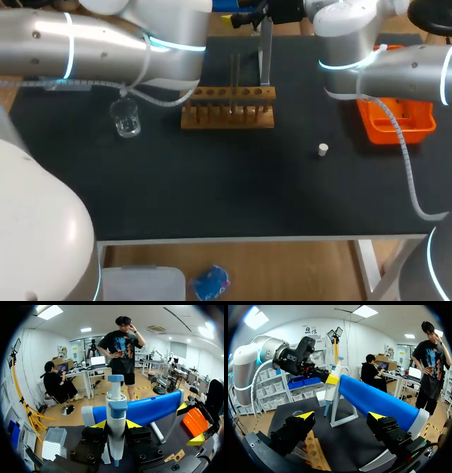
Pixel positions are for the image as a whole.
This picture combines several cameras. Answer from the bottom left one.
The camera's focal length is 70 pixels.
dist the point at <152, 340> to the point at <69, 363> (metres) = 5.10
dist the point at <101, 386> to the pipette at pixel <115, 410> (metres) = 2.43
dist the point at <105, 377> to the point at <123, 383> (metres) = 1.00
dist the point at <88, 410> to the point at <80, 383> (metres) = 2.93
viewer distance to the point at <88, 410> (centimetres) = 12
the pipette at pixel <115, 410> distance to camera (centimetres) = 7
